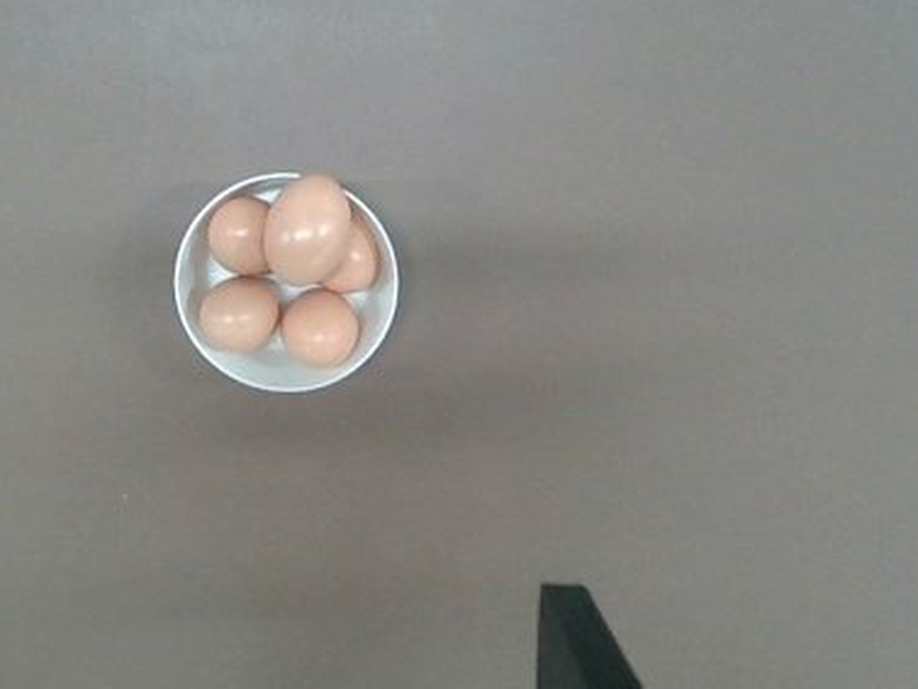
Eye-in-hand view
[request] Moving forward 70 centimetres, would the gripper's fingertips stop short of the white bowl @ (269, 368)? Write 1 for yes and 0 for no.
[reply] 0
[request] As seen in the picture, which way should the gripper move horizontally to close the gap between itself and the white bowl @ (269, 368)?
[reply] left
[request] Down or up in the picture: which way must the egg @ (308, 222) go to end up at the white bowl @ (269, 368)?
[reply] down
[request] Must the egg go left or right to be in the horizontal centre of the picture?
[reply] right
